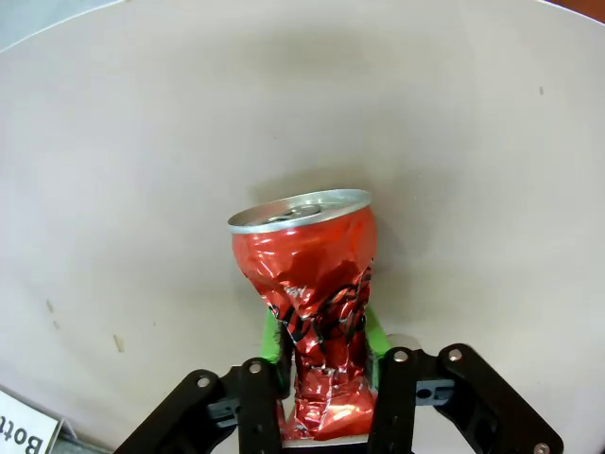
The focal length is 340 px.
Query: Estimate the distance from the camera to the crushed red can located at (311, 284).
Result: 10.6 cm.
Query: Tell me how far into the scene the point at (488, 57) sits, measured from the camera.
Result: 11.7 cm.
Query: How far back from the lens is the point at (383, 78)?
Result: 12.5 cm.
